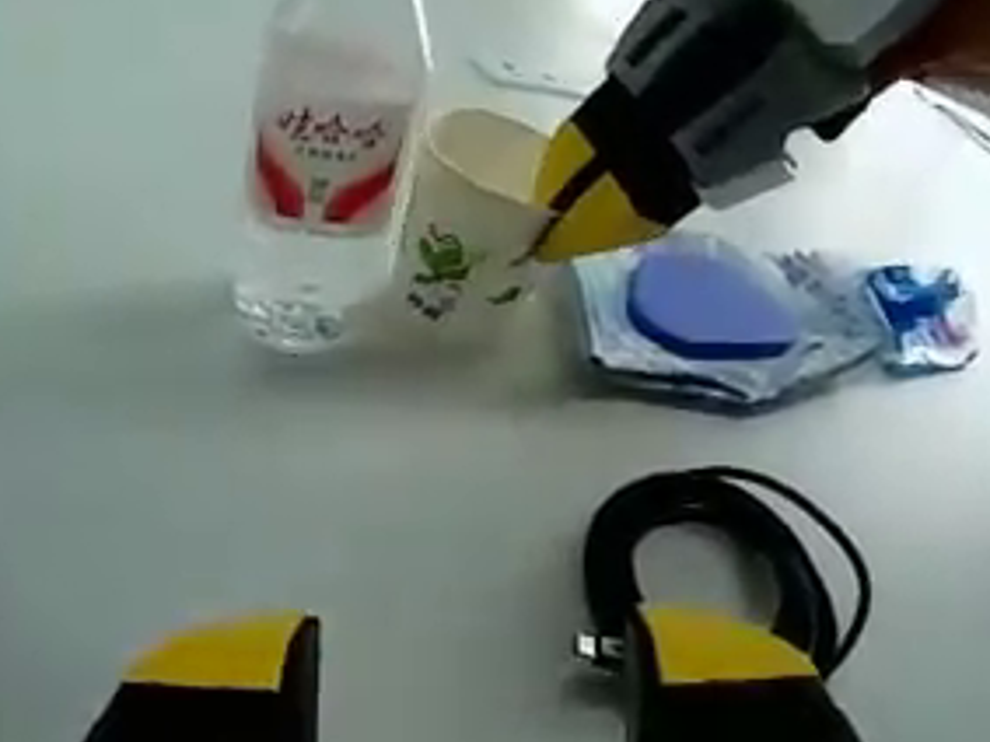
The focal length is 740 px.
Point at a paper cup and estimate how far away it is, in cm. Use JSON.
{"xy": [470, 222], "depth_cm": 26.3}
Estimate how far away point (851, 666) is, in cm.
22.9
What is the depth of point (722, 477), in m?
0.28
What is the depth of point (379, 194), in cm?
24.5
